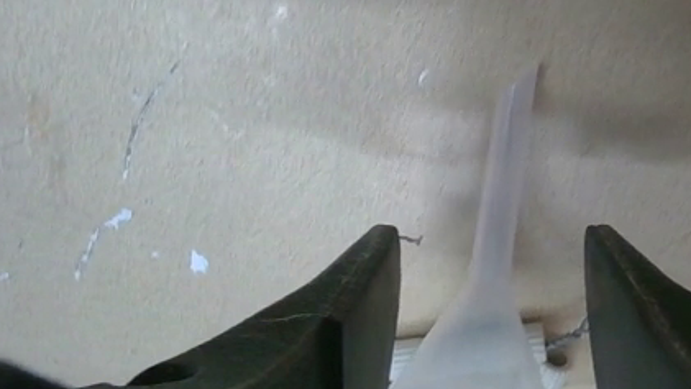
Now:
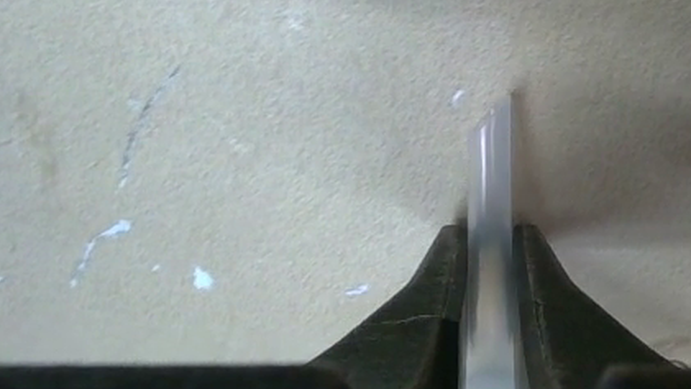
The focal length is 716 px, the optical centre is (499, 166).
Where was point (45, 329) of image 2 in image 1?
[47, 323]
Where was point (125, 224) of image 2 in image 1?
[126, 213]
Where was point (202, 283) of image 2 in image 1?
[198, 266]
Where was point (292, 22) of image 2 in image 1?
[278, 17]
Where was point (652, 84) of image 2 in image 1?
[587, 57]
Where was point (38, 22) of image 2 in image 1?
[51, 28]
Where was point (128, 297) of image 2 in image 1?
[128, 285]
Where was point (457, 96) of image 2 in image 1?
[422, 76]
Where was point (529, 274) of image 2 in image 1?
on the gripper
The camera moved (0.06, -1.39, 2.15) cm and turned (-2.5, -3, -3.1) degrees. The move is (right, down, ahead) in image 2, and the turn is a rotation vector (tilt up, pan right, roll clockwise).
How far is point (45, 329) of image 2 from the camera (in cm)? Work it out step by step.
Same point in image 1: (47, 323)
Lens distortion: small
Without the rotation = (47, 323) rotated by (2.5, 3, 3.1) degrees = (94, 264)
Shift in y = 264 − 329 = -65 px
Pixels from centre = 264 − 166 = 98 px
Depth = (focal length × move down − pixels from centre × move ahead) / shift = (716 × (-1.39) − 98 × 2.15) / (-65) = (-995.24 − 210.7) / (-65) = -1205.94 / (-65) = 18.6 cm
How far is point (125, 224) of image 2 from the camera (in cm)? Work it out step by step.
Same point in image 1: (126, 213)
Lens distortion: small
Without the rotation = (126, 213) rotated by (2.5, 3, 3.1) degrees = (172, 162)
Shift in y = 162 − 224 = -62 px
Pixels from centre = 162 − 166 = -4 px
Depth = (focal length × move down − pixels from centre × move ahead) / shift = (716 × (-1.39) − (-4) × 2.15) / (-62) = (-995.24 − (-8.6)) / (-62) = -986.64 / (-62) = 15.9 cm
